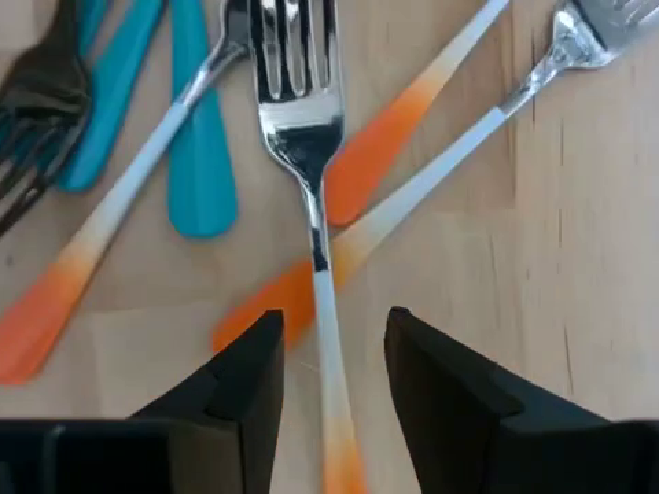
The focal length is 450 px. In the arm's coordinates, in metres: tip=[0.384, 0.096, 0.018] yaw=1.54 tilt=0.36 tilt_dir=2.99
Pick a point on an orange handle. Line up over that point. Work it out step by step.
Orange handle: pixel (294, 297)
Spot straight below the gripper: (331, 312)
Gap right in the image ≈ -0.011 m
Gap up in the image ≈ 0.005 m
Image right, in the arm's axes = (cos(yaw), sin(yaw)) = (cos(1.54), sin(1.54)) = (0.031, 1.000)
Image up, in the arm's axes = (-sin(yaw), cos(yaw)) = (-1.000, 0.031)
Move = gap right · image right + gap up · image up = -0.011 · (0.031, 1.000) + 0.005 · (-1.000, 0.031) = (-0.005, -0.011) m
Goal = tip + move = (0.384, 0.096) + (-0.005, -0.011) = (0.379, 0.085) m
Length of the move = √((-0.005)² + (-0.011)²) = 0.012 m
Lined up already (within 0.02 m)? 0.012 < 0.02, so yes
